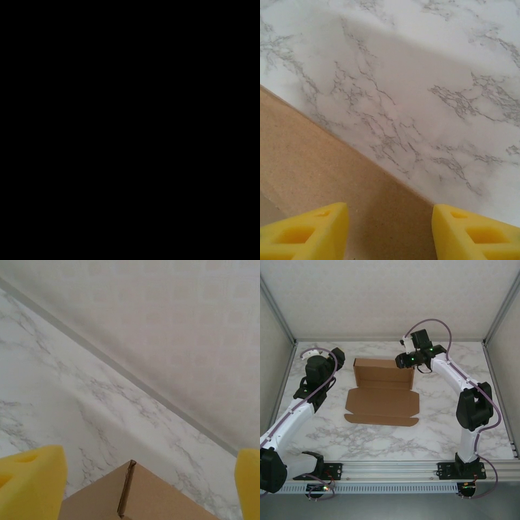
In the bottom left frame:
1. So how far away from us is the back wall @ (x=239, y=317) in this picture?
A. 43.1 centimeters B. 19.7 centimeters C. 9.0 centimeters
A
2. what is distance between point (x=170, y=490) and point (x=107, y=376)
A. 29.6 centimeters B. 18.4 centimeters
A
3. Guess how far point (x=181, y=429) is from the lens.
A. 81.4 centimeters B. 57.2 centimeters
B
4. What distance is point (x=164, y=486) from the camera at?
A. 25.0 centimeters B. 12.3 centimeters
A
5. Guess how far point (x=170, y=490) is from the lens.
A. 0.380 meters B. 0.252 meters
B
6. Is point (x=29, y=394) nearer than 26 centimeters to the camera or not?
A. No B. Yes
A
